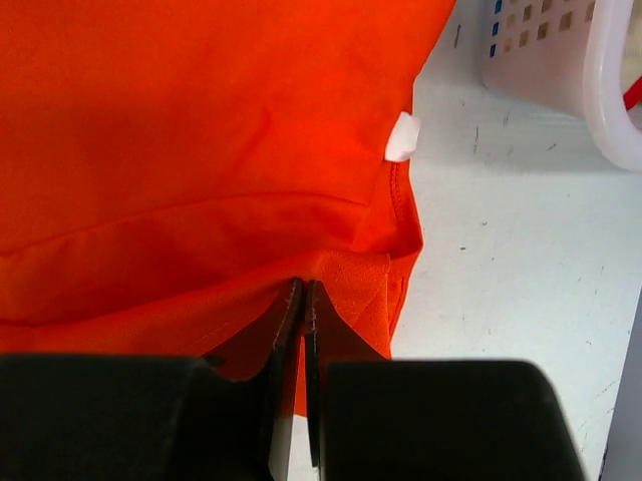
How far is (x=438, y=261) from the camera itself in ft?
0.835

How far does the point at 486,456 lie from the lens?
0.030m

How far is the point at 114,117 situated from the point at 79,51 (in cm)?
2.7

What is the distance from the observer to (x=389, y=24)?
7.21 inches

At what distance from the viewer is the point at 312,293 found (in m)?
0.130

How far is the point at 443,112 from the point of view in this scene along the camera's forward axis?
0.227 m

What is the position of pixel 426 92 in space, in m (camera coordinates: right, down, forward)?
(0.059, -0.087, 0.220)

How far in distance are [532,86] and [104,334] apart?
0.736 ft

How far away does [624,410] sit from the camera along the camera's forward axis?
391 mm

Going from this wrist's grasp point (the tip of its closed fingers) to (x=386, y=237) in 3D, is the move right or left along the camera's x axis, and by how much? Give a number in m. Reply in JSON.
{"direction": "right", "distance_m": 0.042}

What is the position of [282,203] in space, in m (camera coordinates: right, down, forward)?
(-0.019, -0.021, 0.193)

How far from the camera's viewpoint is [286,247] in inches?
7.73

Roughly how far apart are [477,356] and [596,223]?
136 millimetres

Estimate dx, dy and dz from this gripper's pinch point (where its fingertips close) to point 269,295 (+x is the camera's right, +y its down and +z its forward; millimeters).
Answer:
(-17, 5, 28)

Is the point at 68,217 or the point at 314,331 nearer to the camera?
the point at 314,331

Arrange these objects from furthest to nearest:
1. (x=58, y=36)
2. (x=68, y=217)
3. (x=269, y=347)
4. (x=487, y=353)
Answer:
(x=487, y=353), (x=68, y=217), (x=58, y=36), (x=269, y=347)

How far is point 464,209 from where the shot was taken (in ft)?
0.824

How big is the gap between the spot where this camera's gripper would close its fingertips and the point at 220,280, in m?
0.062

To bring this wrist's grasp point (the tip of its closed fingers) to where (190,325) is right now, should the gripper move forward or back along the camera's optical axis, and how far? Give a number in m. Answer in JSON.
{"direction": "forward", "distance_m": 0.028}

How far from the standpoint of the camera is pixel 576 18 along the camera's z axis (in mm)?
145

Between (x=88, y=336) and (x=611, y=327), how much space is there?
0.392m

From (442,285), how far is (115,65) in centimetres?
21.9

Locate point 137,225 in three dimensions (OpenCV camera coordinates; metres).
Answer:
(-0.086, -0.010, 0.183)

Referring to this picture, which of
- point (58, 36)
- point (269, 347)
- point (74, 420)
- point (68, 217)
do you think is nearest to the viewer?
point (74, 420)

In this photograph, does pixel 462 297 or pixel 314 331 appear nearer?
pixel 314 331

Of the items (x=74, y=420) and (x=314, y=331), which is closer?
(x=74, y=420)

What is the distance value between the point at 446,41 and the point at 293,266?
153 millimetres
